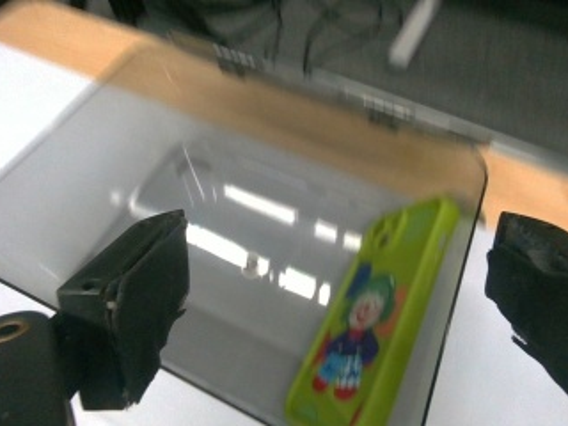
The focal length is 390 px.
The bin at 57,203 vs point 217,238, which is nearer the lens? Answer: bin at 57,203
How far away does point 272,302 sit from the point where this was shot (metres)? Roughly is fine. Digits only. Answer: 0.27
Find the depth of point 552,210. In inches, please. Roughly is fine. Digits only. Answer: 13
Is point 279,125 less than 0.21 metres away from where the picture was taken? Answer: no
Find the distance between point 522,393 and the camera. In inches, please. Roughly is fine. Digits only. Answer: 9
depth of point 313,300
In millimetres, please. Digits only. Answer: 266
